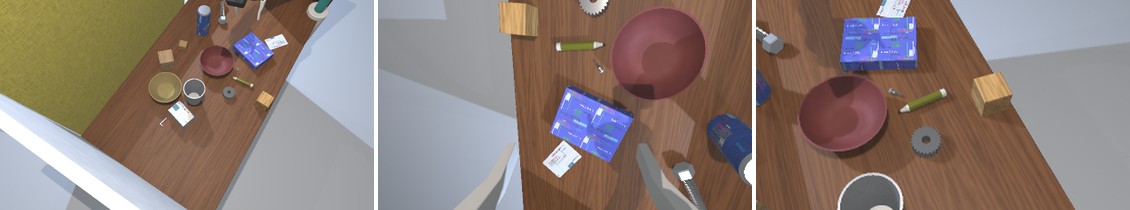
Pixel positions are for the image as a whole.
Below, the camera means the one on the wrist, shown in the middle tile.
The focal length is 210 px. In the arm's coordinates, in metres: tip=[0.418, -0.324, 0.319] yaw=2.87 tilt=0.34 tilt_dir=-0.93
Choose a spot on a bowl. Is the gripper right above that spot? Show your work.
Bowl: at (659, 53)
Going straight down, the gripper lands at: (617, 79)
Error right in the image ≈ 0.062 m
Error up in the image ≈ 0.039 m
Image right, in the arm's axes = (cos(yaw), sin(yaw)) = (cos(2.87), sin(2.87)) = (-0.963, 0.268)
Image up, in the arm's axes = (-sin(yaw), cos(yaw)) = (-0.268, -0.963)
Move = error right * image right + error up * image up = 0.062 * (-0.963, 0.268) + 0.039 * (-0.268, -0.963) = (-0.070, -0.021) m
New position = tip + move = (0.418, -0.324) + (-0.070, -0.021) = (0.348, -0.345) m
Length of the move = sqrt((-0.070)^2 + (-0.021)^2) = 0.073 m
Lined up (within 0.02 m)? 0.073 >= 0.02, so no
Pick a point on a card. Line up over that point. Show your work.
Card: at (562, 159)
Going straight down, the gripper lands at: (617, 79)
Error right in the image ≈ -0.114 m
Error up in the image ≈ -0.193 m
Image right, in the arm's axes = (cos(yaw), sin(yaw)) = (cos(2.87), sin(2.87)) = (-0.963, 0.268)
Image up, in the arm's axes = (-sin(yaw), cos(yaw)) = (-0.268, -0.963)
Move = error right * image right + error up * image up = -0.114 * (-0.963, 0.268) + (-0.193) * (-0.268, -0.963) = (0.162, 0.155) m
New position = tip + move = (0.418, -0.324) + (0.162, 0.155) = (0.580, -0.169) m
Length of the move = sqrt(0.162^2 + 0.155^2) = 0.224 m
Lined up already (within 0.02 m)? 0.224 >= 0.02, so no
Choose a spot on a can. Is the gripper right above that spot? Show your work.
Can: at (750, 152)
Going straight down, the gripper lands at: (617, 79)
Error right in the image ≈ 0.164 m
Error up in the image ≈ -0.063 m
Image right, in the arm's axes = (cos(yaw), sin(yaw)) = (cos(2.87), sin(2.87)) = (-0.963, 0.268)
Image up, in the arm's axes = (-sin(yaw), cos(yaw)) = (-0.268, -0.963)
Move = error right * image right + error up * image up = 0.164 * (-0.963, 0.268) + (-0.063) * (-0.268, -0.963) = (-0.141, 0.105) m
New position = tip + move = (0.418, -0.324) + (-0.141, 0.105) = (0.277, -0.219) m
Length of the move = sqrt((-0.141)^2 + 0.105^2) = 0.176 m
Lined up (within 0.02 m)? 0.176 >= 0.02, so no
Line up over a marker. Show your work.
Marker: at (578, 45)
Going straight down, the gripper lands at: (617, 79)
Error right in the image ≈ -0.074 m
Error up in the image ≈ 0.051 m
Image right, in the arm's axes = (cos(yaw), sin(yaw)) = (cos(2.87), sin(2.87)) = (-0.963, 0.268)
Image up, in the arm's axes = (-sin(yaw), cos(yaw)) = (-0.268, -0.963)
Move = error right * image right + error up * image up = -0.074 * (-0.963, 0.268) + 0.051 * (-0.268, -0.963) = (0.058, -0.069) m
New position = tip + move = (0.418, -0.324) + (0.058, -0.069) = (0.476, -0.393) m
Length of the move = sqrt(0.058^2 + (-0.069)^2) = 0.090 m
Lined up already (within 0.02 m)? 0.090 >= 0.02, so no
